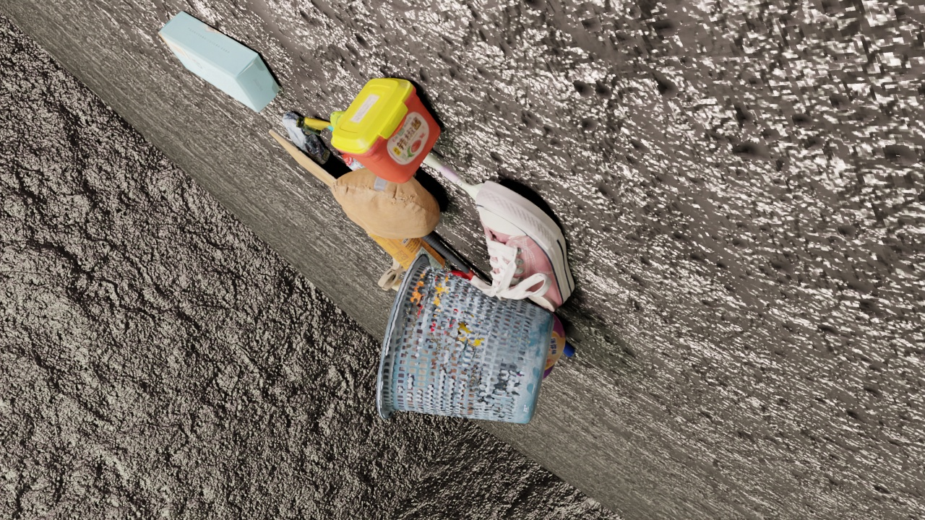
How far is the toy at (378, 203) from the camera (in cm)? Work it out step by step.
Endpoints: (332, 194), (440, 216)
Physical size ≈ 15.2 cm
Size in pixels = √((440 − 332)² + (216 − 194)²) = 110 px
Focal length ≈ 660 px
Depth = focal length × physical size ÷ size in pixels = 660 × 15.2 ÷ 110 = 91.2 cm
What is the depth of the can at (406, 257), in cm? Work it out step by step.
Endpoints: (369, 234), (444, 264)
Physical size ≈ 13.6 cm
Size in pixels = √((444 − 369)² + (264 − 234)²) = 81 px
Depth = focal length × physical size ÷ size in pixels = 660 × 13.6 ÷ 81 = 110.8 cm
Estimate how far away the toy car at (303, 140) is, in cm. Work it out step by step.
Endpoints: (284, 113), (326, 162)
Physical size ≈ 10.0 cm
Size in pixels = √((326 − 284)² + (162 − 113)²) = 65 px
Depth = focal length × physical size ÷ size in pixels = 660 × 10.0 ÷ 65 = 101.5 cm
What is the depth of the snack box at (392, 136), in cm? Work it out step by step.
Endpoints: (330, 116), (415, 172)
Physical size ≈ 10.6 cm
Size in pixels = √((415 − 330)² + (172 − 116)²) = 102 px
Depth = focal length × physical size ÷ size in pixels = 660 × 10.6 ÷ 102 = 68.6 cm
